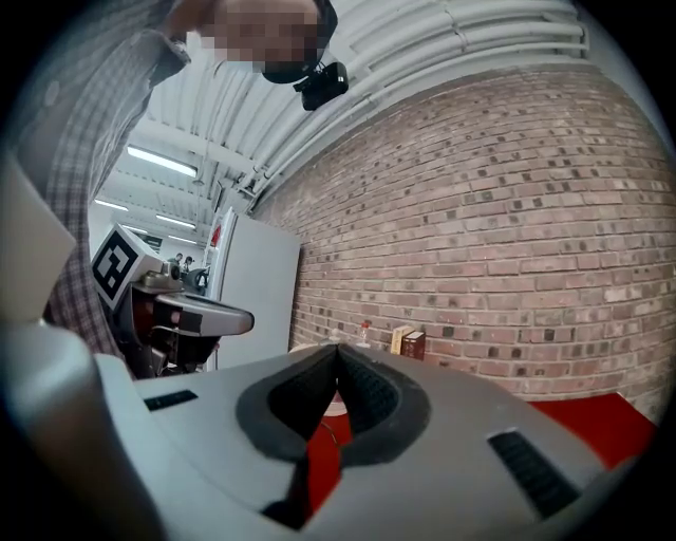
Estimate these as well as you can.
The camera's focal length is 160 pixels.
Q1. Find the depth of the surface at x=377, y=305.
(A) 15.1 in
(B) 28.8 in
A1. B

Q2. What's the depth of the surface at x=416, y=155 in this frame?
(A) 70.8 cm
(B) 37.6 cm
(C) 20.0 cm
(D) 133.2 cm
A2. A

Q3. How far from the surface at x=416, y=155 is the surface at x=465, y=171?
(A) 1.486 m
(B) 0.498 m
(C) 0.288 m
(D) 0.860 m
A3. C

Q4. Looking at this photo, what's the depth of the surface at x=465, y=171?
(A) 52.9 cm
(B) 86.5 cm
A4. A

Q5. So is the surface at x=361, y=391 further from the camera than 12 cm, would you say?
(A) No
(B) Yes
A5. A

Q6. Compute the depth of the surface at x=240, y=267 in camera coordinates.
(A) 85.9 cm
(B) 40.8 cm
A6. A

